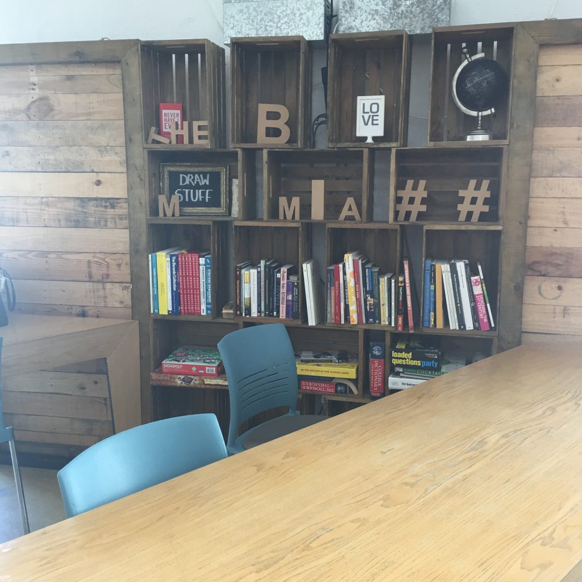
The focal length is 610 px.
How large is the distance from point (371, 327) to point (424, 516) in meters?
1.64

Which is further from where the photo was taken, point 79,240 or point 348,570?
point 79,240

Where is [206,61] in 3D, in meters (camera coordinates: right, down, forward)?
(-0.38, -1.04, 2.79)

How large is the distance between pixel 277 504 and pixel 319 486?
12 centimetres

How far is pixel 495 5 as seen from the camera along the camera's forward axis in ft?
9.11

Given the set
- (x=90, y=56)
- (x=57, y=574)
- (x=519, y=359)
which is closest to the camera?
(x=57, y=574)

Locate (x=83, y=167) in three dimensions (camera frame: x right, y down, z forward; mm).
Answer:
(-1009, -599, 2992)

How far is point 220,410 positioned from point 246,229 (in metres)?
0.98

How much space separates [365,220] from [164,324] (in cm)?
117

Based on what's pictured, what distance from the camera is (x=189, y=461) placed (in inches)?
55.9

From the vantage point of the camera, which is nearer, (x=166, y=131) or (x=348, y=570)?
(x=348, y=570)

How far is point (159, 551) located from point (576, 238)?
216 cm

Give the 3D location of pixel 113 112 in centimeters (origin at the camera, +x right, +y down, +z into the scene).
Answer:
(-84, -85, 293)

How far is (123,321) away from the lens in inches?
119

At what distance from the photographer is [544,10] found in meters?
2.73

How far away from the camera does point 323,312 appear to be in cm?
299

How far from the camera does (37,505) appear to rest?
282 centimetres

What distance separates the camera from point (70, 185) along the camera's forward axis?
3014 mm

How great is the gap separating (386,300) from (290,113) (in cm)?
104

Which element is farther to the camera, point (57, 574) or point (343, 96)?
point (343, 96)

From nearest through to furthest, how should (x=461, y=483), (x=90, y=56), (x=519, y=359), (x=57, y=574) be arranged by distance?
(x=57, y=574), (x=461, y=483), (x=519, y=359), (x=90, y=56)

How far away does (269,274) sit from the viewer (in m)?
2.92

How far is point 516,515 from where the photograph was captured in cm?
121
